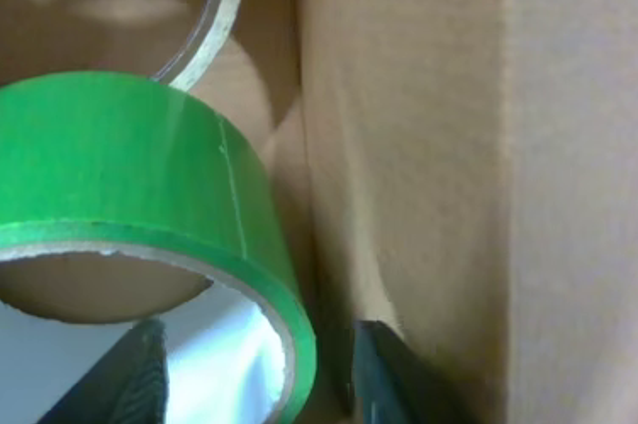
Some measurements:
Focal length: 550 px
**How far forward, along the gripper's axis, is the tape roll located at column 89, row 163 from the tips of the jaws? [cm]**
0.8 cm

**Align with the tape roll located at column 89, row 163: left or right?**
left

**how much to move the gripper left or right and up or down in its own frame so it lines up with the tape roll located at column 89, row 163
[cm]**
2.8 cm to the left, 3.1 cm up

